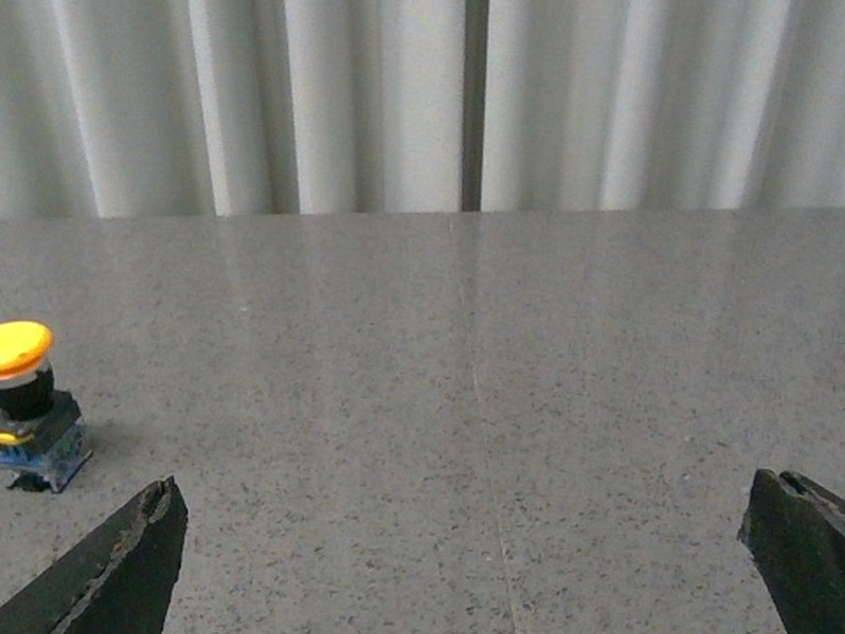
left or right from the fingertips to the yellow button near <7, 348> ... left
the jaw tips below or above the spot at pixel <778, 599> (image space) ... above
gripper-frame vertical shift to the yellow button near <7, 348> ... down by 8.5 centimetres
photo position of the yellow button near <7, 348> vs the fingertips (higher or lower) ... higher
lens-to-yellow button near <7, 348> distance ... 30.3 centimetres
